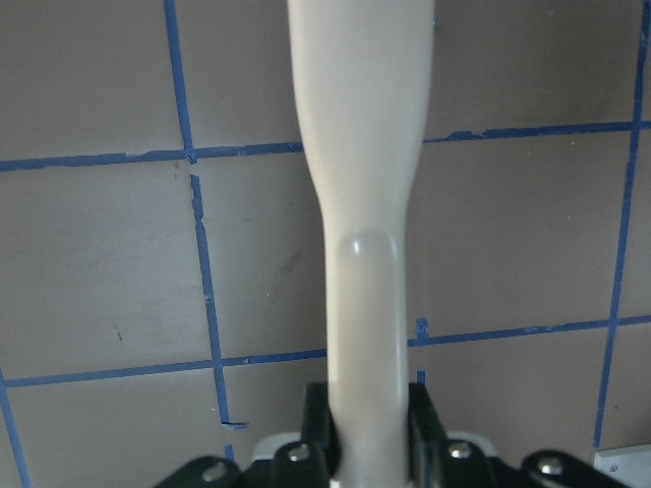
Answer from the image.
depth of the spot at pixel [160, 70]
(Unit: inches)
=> Looking through the camera, the spot at pixel [160, 70] is about 18.0 inches away.
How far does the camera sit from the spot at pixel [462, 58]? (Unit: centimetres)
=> The depth of the spot at pixel [462, 58] is 48.5 centimetres.
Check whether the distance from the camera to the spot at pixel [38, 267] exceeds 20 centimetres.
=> yes
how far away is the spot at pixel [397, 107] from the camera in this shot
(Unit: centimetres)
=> From the viewpoint of this photo, the spot at pixel [397, 107] is 12.4 centimetres away.
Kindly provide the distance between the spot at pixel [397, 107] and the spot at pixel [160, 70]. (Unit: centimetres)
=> The spot at pixel [397, 107] and the spot at pixel [160, 70] are 40.3 centimetres apart.
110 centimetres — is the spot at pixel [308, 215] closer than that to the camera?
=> yes
